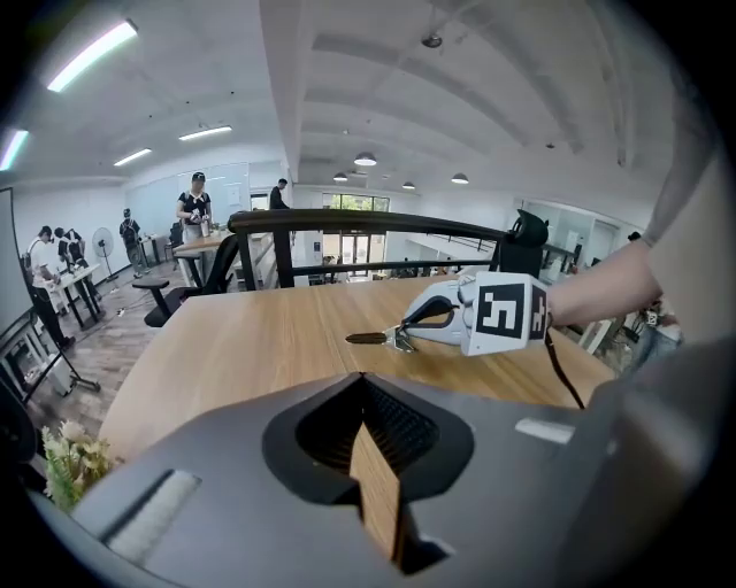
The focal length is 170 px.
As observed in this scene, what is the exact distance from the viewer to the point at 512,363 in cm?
31.6

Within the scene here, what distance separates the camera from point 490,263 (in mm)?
1116

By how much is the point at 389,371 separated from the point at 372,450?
0.473ft

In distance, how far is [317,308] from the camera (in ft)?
1.613

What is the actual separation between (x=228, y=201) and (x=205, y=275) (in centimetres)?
318.2

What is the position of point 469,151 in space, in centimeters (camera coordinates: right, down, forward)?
(353.7, -467.3, 427.6)

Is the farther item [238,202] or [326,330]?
[238,202]

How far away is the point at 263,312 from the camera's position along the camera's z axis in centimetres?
44.7

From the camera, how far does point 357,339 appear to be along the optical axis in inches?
14.93

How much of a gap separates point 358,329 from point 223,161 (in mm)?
5919

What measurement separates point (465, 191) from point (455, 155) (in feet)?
4.700

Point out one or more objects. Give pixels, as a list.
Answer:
- clip (374, 339)

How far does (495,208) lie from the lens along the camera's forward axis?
15.772ft

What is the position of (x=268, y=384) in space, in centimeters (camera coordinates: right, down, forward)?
(-16.4, 16.2, 25.8)

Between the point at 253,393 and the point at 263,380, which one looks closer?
the point at 253,393

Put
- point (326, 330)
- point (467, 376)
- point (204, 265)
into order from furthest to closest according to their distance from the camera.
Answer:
1. point (204, 265)
2. point (326, 330)
3. point (467, 376)

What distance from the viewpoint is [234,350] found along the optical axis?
311mm

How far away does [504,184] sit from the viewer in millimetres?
4180
